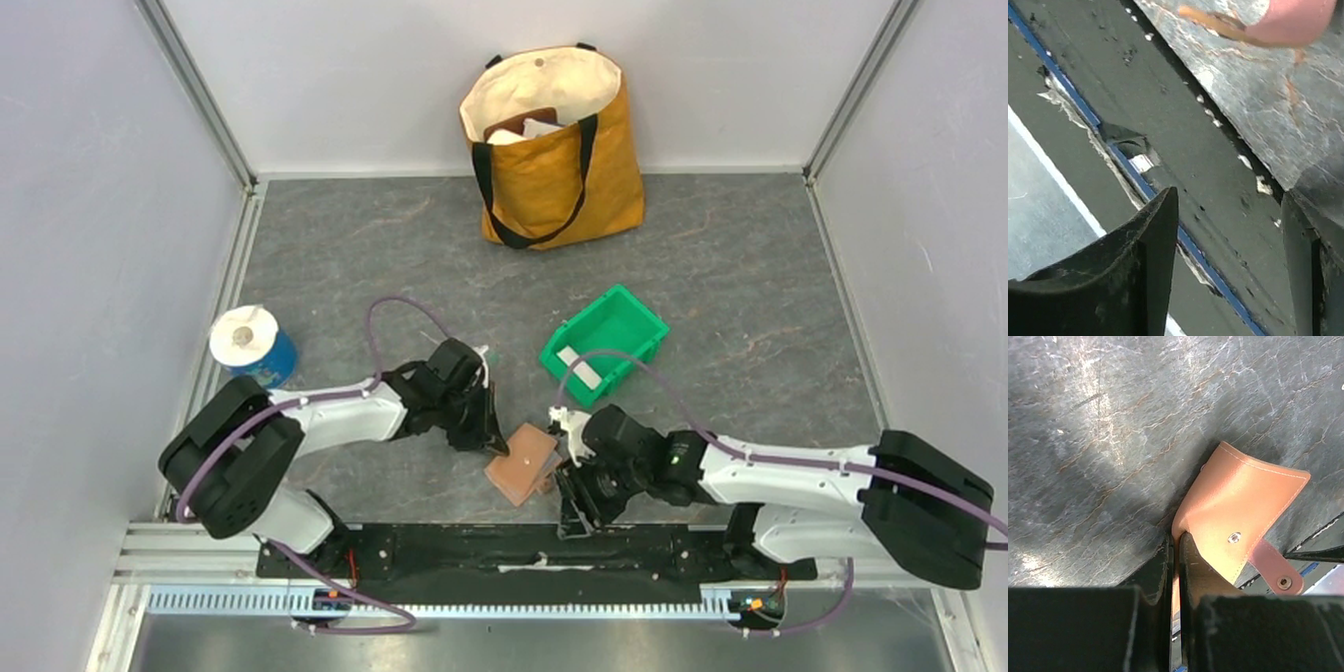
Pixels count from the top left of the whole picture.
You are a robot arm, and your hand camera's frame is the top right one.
### Would the gripper have to move left or right to meet the black rail located at [1115, 117]?
Left

### fingertips to the black rail located at [1115, 117], forward component along the gripper's pointing direction only?
About 5.0 cm

